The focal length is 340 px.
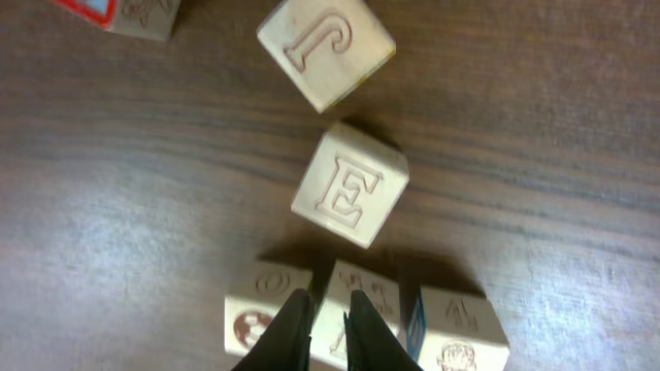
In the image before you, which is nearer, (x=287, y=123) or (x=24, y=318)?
(x=287, y=123)

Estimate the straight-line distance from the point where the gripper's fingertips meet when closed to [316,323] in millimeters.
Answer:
38

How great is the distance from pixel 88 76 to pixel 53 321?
0.150m

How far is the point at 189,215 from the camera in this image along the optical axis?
0.523 feet

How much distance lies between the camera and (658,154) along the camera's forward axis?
0.118 metres

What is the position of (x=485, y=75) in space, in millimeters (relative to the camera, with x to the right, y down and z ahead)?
(57, -39, 120)

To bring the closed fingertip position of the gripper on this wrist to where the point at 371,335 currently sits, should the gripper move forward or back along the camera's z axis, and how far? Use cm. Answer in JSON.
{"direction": "back", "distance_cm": 2.8}

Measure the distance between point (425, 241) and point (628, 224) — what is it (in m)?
0.076

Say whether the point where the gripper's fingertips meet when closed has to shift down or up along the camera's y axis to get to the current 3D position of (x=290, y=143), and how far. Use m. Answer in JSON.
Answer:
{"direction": "up", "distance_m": 0.052}

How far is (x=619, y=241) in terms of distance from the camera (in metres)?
0.129

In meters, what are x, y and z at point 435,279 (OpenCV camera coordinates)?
(0.048, 0.042, 0.147)

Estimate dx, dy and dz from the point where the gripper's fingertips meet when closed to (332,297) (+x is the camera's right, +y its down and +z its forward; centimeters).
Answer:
(0.2, 0.9, 3.4)

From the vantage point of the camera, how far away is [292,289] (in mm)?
141

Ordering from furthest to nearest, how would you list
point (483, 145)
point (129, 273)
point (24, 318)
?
point (24, 318), point (129, 273), point (483, 145)

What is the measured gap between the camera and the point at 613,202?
0.411 feet

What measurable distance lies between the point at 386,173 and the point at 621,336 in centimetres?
13.0

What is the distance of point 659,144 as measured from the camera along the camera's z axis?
11.7 centimetres

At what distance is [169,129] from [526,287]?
169mm

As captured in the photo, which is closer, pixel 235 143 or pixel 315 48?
pixel 315 48

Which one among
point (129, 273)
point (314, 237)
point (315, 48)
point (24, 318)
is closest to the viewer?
point (315, 48)

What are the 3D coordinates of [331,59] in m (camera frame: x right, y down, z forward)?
(0.001, -0.037, 0.098)

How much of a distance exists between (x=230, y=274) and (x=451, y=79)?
5.20 inches

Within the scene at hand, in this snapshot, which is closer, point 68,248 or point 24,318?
point 68,248

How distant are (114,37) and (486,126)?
0.155 meters

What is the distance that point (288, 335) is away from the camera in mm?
67

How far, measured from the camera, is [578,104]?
11.8 cm

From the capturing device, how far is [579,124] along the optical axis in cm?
12.0
